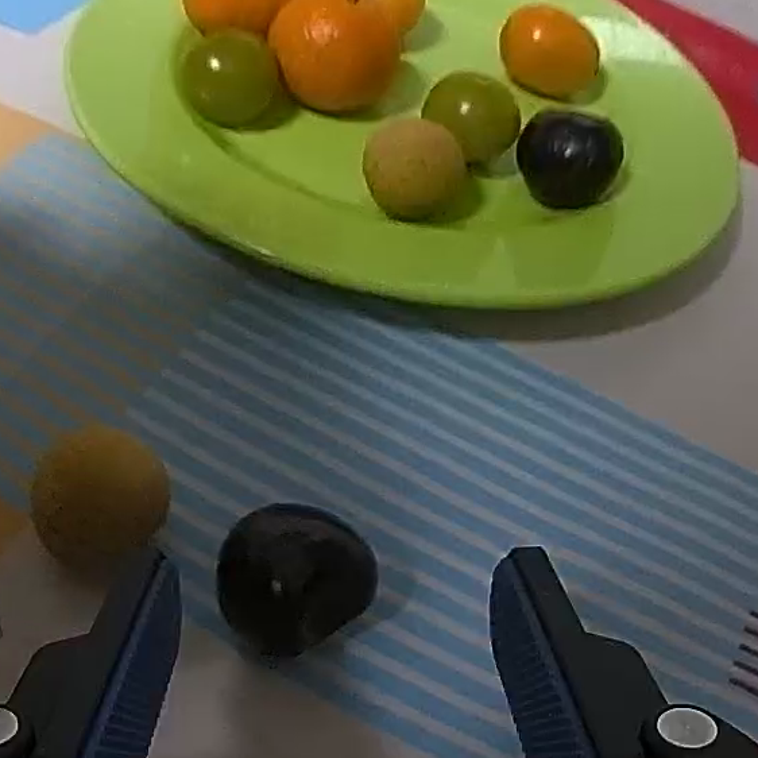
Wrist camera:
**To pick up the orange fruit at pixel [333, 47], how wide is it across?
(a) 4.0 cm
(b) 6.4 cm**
a

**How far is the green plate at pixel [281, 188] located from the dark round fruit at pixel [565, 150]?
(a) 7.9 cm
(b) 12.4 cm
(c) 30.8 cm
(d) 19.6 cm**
a

